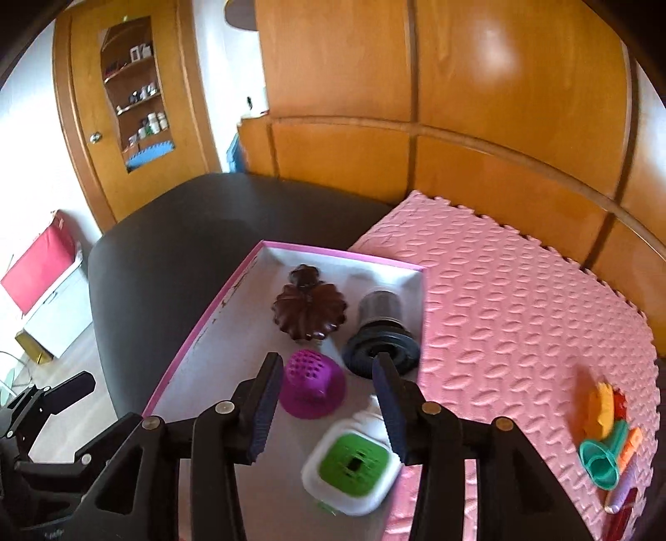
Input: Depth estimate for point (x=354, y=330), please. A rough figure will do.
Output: ~23 cm.
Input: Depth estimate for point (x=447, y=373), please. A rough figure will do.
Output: ~20 cm.
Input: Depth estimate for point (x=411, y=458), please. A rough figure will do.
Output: ~6 cm.
